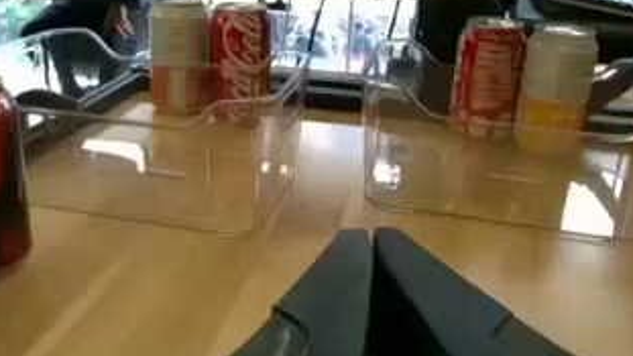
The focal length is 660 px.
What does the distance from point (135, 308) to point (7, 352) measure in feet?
0.25

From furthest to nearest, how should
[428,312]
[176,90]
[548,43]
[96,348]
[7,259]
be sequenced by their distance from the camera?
[176,90]
[548,43]
[7,259]
[96,348]
[428,312]

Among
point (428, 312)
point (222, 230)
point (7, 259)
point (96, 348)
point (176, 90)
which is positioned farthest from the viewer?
point (176, 90)

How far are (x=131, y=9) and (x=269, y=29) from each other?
1.70m

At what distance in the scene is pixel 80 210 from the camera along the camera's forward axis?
507 millimetres

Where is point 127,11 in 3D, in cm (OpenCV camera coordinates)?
(-64.9, -57.0, 220.1)

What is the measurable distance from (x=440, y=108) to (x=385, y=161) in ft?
0.78

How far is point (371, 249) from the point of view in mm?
97

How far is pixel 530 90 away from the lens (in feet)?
2.09

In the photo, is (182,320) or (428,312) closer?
(428,312)

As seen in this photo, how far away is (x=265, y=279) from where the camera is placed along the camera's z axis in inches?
17.14

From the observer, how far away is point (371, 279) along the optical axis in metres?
0.09

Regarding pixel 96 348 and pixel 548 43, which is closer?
pixel 96 348

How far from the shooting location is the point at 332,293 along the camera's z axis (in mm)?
81

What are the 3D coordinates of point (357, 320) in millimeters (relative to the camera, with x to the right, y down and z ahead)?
(4, 16, 74)

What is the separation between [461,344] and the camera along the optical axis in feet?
0.22

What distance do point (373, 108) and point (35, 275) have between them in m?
0.27

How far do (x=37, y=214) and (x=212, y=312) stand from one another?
0.19 m

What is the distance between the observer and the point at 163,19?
681 millimetres

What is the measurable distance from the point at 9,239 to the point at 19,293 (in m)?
0.04

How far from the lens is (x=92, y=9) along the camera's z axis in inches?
93.76

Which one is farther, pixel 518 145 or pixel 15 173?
pixel 518 145

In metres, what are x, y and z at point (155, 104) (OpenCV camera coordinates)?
(-0.181, -0.082, 0.729)
